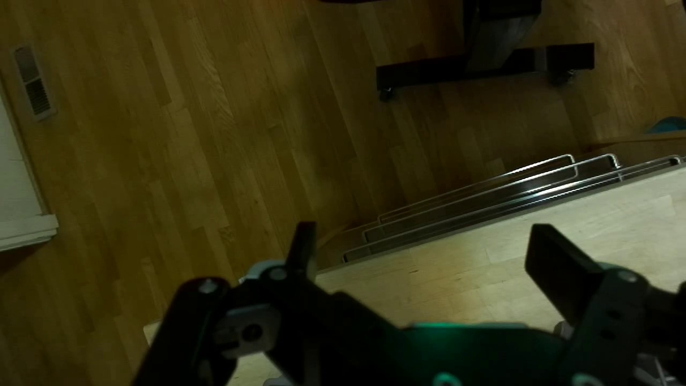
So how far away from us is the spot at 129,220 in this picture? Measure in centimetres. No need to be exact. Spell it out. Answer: one hundred seventy-one centimetres
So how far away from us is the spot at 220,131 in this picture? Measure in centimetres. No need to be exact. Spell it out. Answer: one hundred fifty-six centimetres
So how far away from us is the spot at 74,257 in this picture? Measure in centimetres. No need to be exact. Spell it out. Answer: one hundred seventy-nine centimetres
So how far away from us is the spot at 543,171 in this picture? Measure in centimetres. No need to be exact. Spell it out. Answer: one hundred twenty-seven centimetres
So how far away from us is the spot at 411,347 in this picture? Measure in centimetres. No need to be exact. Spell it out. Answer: eight centimetres
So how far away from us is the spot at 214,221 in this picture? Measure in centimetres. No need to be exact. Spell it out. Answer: one hundred sixty centimetres
